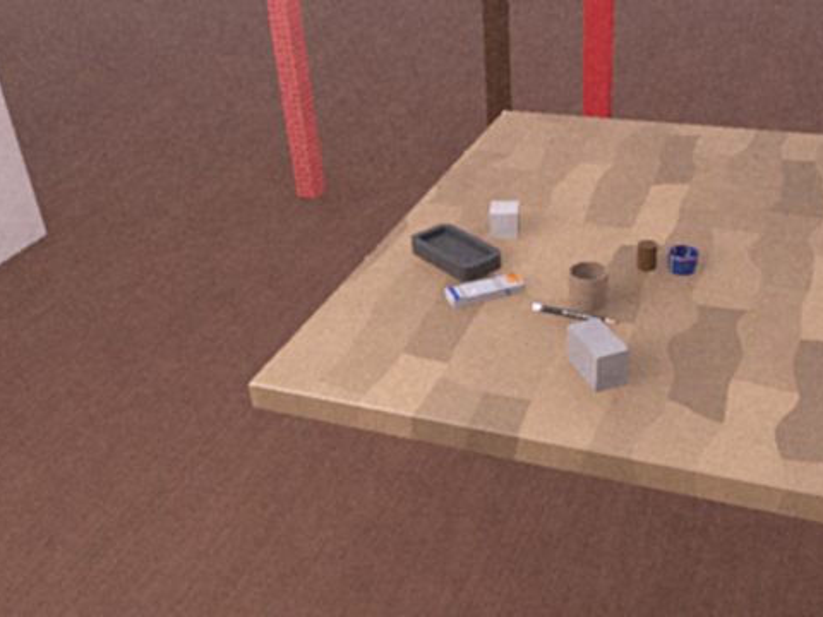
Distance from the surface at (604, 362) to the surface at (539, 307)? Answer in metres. 0.15
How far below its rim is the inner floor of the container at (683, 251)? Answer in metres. 0.02
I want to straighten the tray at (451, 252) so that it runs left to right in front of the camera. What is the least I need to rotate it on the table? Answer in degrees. 54
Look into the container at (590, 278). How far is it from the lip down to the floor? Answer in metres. 0.03
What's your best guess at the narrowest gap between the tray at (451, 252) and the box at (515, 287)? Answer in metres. 0.02
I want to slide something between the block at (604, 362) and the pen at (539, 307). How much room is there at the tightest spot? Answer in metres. 0.04
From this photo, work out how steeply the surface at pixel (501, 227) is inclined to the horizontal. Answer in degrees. 90
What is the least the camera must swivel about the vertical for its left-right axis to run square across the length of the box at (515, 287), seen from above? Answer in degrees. 75
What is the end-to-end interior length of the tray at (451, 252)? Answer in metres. 0.09
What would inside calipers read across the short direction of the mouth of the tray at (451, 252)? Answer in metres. 0.04
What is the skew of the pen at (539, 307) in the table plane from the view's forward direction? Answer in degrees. 59
